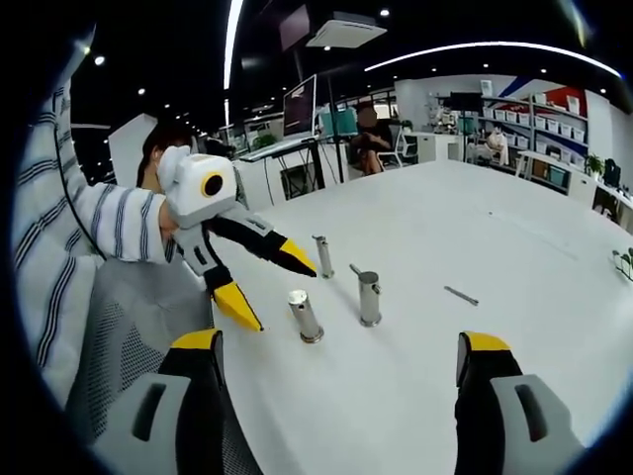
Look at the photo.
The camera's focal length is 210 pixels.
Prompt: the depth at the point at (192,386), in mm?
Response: 51mm

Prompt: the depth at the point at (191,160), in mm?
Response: 157mm

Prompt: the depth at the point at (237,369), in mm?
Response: 184mm

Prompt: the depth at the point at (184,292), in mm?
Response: 277mm

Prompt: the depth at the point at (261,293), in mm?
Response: 292mm

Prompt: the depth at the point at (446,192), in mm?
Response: 538mm

